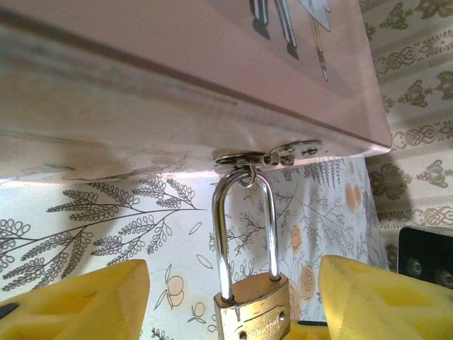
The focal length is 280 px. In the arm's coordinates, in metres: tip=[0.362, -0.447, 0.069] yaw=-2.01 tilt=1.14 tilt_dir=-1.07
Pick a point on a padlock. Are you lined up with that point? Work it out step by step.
Padlock: at (251, 312)
Where the gripper would land if lowered straight down: (221, 271)
Gap right in the picture ≈ 0.012 m
Gap up in the picture ≈ -0.013 m
Picture right, in the arm's axes = (cos(yaw), sin(yaw)) = (cos(-2.01), sin(-2.01)) = (-0.425, -0.905)
Picture up, in the arm's axes = (-sin(yaw), cos(yaw)) = (0.905, -0.425)
Move = gap right × picture right + gap up × picture up = 0.012 × (-0.425, -0.905) + (-0.013) × (0.905, -0.425) = (-0.017, -0.005) m
New position = tip + move = (0.362, -0.447) + (-0.017, -0.005) = (0.345, -0.452) m
Length of the move = √((-0.017)² + (-0.005)²) = 0.018 m
Lined up (within 0.02 m)? 0.018 < 0.02, so yes
